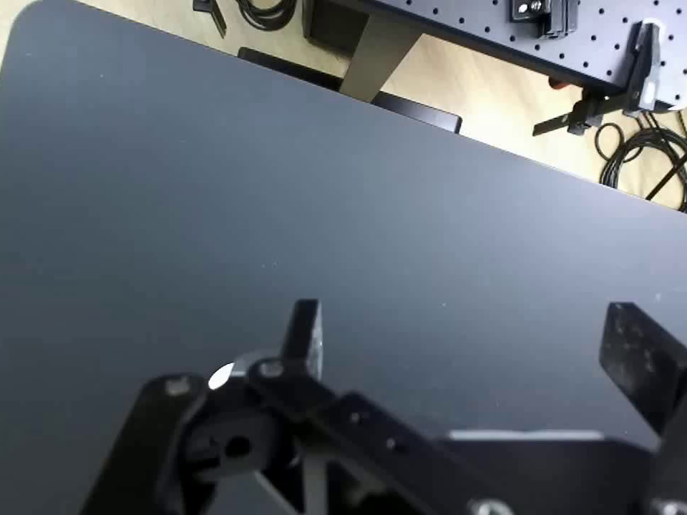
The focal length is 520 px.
point 57,86-to-point 531,410 depth gap: 3.9 in
point 446,461-to-point 137,109 depth gap: 21.6 in
point-to-point distance point 48,494–point 137,109: 18.9 in
